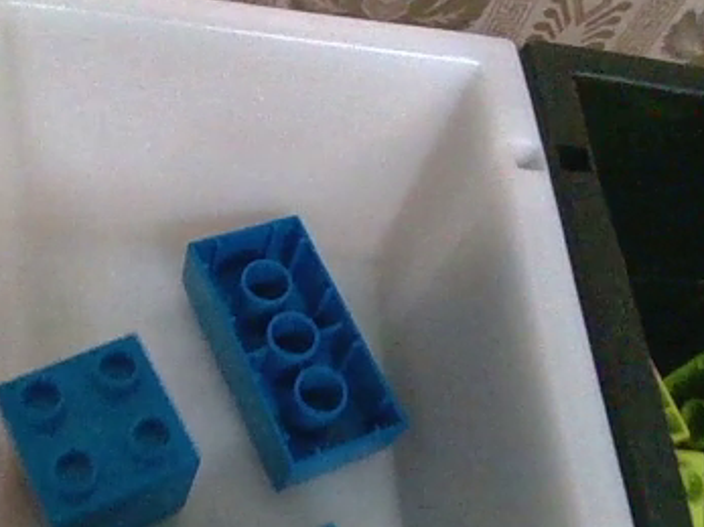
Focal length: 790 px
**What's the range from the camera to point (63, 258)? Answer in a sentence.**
From where the picture was taken, point (63, 258) is about 0.209 m away.

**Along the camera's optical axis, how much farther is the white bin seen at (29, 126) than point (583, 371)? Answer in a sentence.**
Along the optical axis, the white bin seen at (29, 126) lies beyond point (583, 371) by 0.031 m.

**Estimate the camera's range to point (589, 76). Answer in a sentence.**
In this image, the depth of point (589, 76) is roughly 0.187 m.

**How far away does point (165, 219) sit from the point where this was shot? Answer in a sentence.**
From the viewpoint of this photo, point (165, 219) is 0.211 m away.

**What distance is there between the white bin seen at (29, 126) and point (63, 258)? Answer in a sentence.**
The 3D distance between the white bin seen at (29, 126) and point (63, 258) comes to 0.046 m.

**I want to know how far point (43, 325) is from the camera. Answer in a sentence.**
The camera is separated from point (43, 325) by 0.197 m.

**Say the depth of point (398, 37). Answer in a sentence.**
The distance between the lens and point (398, 37) is 0.179 m.

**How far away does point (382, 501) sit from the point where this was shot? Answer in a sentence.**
From where the picture was taken, point (382, 501) is about 0.195 m away.

